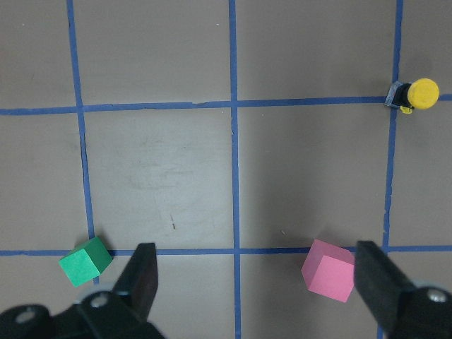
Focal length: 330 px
* **the yellow cap at (424, 91) from gripper fingertips:** 367 millimeters
* **tool tip to the pink cube:** 350 millimeters
